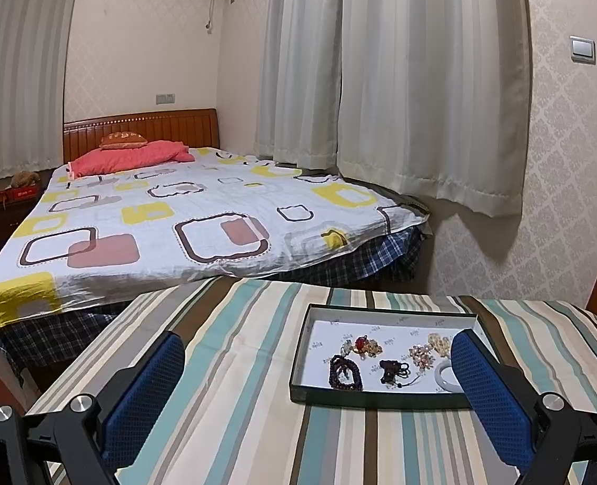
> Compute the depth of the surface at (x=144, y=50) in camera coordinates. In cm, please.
216
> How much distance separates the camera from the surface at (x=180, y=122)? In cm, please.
256
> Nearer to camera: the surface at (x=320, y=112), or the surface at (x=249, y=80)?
surface at (x=320, y=112)
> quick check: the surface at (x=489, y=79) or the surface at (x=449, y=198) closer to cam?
surface at (x=489, y=79)
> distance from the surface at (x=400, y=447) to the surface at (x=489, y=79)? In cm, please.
100
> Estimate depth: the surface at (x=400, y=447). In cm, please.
33
